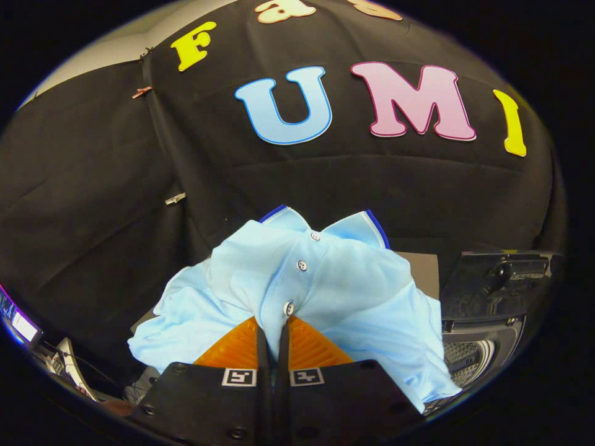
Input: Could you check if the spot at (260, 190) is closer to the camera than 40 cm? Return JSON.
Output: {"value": false}
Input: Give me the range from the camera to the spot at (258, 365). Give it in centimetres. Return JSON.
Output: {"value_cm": 7.3}
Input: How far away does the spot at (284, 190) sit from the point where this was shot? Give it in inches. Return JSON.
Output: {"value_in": 30.1}
